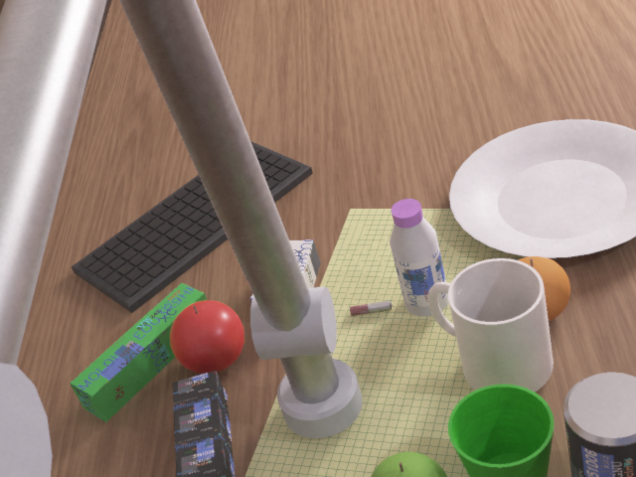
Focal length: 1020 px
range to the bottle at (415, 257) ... 102.6 centimetres
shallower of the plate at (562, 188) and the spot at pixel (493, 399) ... The spot at pixel (493, 399)
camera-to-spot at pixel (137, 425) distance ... 105.5 centimetres
